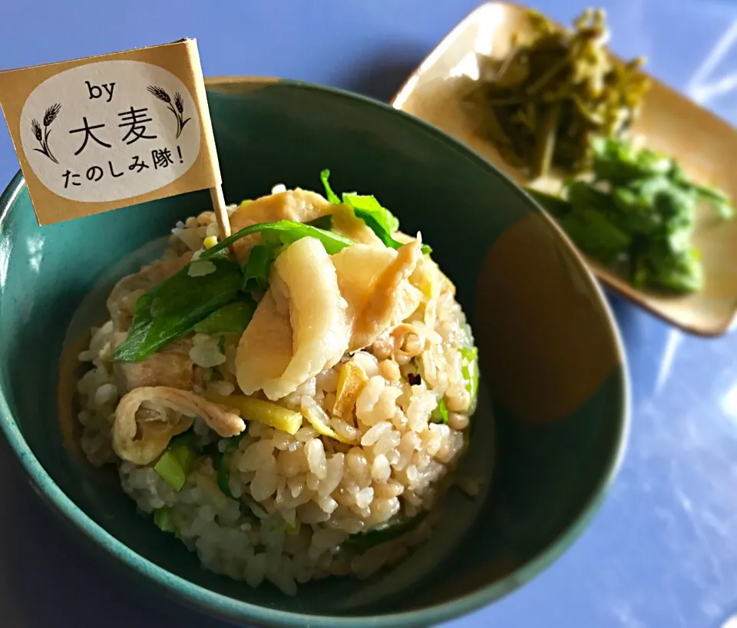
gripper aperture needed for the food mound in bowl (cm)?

8.1

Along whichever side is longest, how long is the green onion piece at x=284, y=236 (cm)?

3.2

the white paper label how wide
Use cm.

3.3

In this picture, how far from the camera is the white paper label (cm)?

19.3

